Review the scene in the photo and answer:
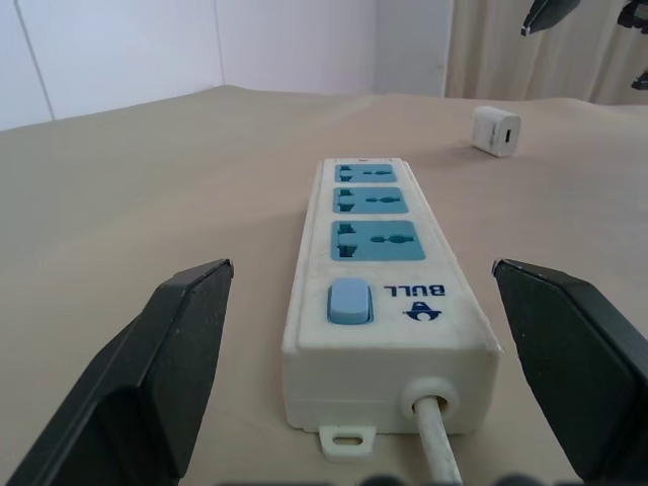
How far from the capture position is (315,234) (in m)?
0.151

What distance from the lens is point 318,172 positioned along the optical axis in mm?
218

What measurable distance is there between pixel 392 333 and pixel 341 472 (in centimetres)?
4.0

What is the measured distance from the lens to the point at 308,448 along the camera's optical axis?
0.110 meters

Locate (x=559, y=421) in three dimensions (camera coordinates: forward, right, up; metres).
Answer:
(0.075, 0.045, -0.034)

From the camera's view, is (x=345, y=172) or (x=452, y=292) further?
(x=345, y=172)

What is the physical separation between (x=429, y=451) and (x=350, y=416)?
0.026m

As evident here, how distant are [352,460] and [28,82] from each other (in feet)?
1.924

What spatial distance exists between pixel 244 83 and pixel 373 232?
2.565 feet

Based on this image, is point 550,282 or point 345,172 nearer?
point 550,282

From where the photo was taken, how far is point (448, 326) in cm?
10.2

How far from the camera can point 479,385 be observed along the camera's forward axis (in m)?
0.101

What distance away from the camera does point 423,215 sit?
6.46 inches

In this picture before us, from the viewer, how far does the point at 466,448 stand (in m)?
0.109

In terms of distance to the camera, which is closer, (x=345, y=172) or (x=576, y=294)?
(x=576, y=294)

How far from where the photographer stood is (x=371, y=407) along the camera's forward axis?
0.350ft

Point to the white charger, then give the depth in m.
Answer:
(496, 131), 0.337 m

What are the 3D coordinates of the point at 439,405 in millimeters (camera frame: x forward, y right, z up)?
(105, 31, -43)
